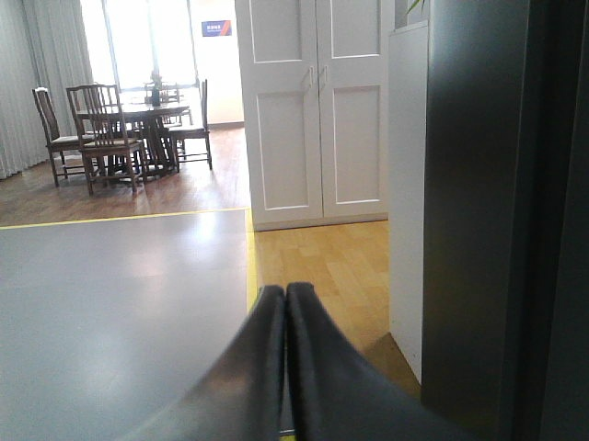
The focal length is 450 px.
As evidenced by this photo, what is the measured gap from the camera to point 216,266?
2.59m

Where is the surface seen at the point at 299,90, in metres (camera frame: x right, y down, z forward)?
(0.085, -0.523, 2.102)

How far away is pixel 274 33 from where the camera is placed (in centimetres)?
211.5

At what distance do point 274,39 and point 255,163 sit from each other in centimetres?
60.9

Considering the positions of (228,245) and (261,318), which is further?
(228,245)

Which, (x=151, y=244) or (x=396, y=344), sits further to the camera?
(x=151, y=244)

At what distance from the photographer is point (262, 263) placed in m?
2.50

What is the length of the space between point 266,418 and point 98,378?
6.039 feet

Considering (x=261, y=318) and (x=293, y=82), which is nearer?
(x=261, y=318)

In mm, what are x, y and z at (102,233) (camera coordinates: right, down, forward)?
(-1288, 225, 3279)

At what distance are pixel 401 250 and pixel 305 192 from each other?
1.00 meters

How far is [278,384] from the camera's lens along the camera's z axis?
0.07 metres

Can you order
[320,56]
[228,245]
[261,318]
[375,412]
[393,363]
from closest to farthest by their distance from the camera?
1. [375,412]
2. [261,318]
3. [393,363]
4. [320,56]
5. [228,245]

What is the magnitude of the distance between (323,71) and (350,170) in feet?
1.69

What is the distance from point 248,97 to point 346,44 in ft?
1.73

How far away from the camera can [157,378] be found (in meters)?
1.63

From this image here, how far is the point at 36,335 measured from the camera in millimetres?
1988

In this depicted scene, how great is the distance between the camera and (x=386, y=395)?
68mm

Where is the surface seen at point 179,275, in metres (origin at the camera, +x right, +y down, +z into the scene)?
(-0.563, 0.404, 2.517)

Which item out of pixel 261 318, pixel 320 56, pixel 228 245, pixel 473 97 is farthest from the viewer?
pixel 228 245

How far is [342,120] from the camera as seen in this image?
219.9 centimetres

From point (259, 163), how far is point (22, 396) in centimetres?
137.3

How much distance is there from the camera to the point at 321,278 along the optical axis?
200.7cm
